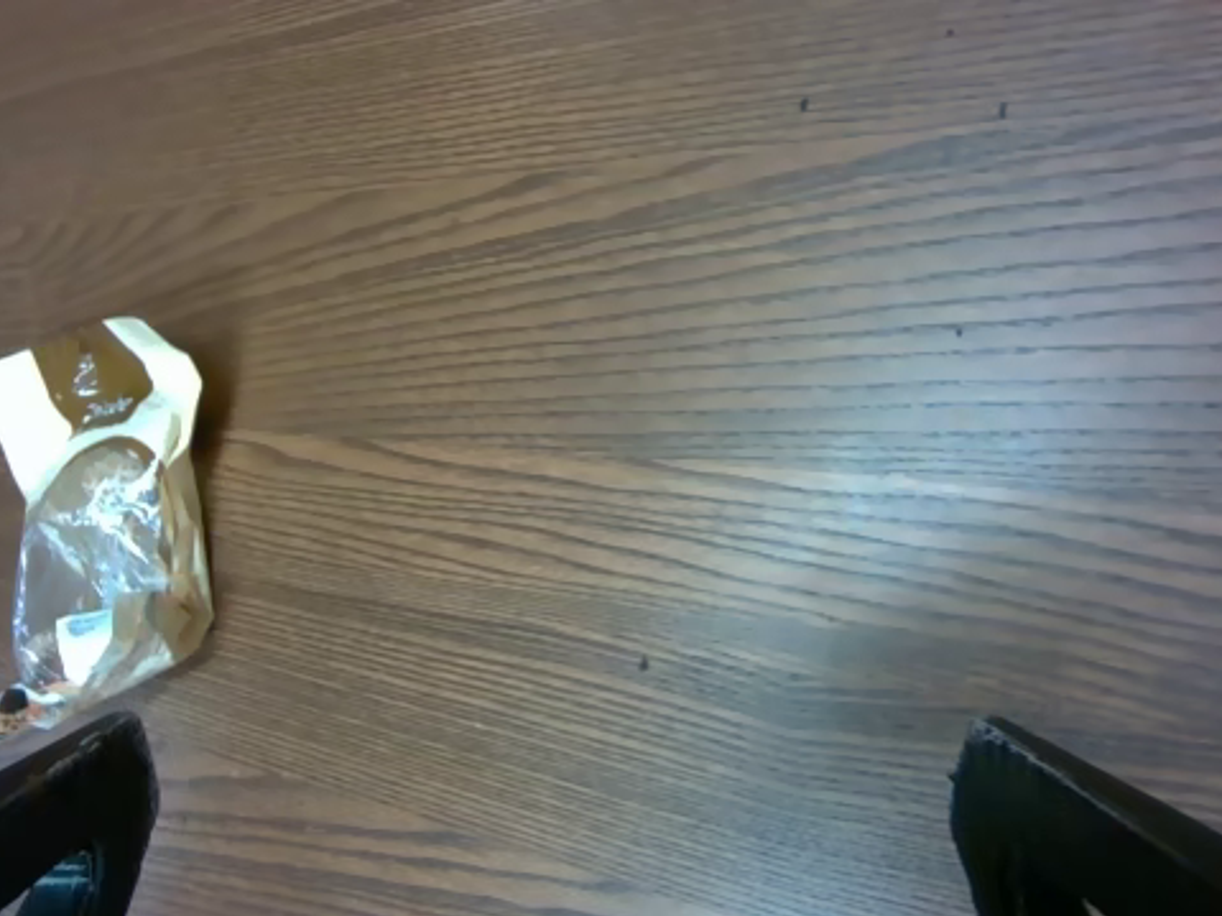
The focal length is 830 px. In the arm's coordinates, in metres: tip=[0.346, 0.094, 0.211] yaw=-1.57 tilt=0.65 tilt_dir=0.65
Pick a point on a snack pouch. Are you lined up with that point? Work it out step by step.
Snack pouch: pixel (88, 399)
Going straight down, the gripper lands at: (808, 600)
Error right in the picture ≈ -0.354 m
Error up in the picture ≈ 0.087 m
Picture right, in the arm's axes = (cos(yaw), sin(yaw)) = (cos(-1.57), sin(-1.57)) = (0.001, -1.000)
Picture up, in the arm's axes = (-sin(yaw), cos(yaw)) = (1.000, 0.001)
Move = error right × picture right + error up × picture up = -0.354 × (0.001, -1.000) + 0.087 × (1.000, 0.001) = (0.087, 0.354) m
New position = tip + move = (0.346, 0.094) + (0.087, 0.354) = (0.433, 0.448) m
Distance to move = √(0.087² + 0.354²) = 0.365 m
Lined up (within 0.02 m)? 0.365 ≥ 0.02, so no
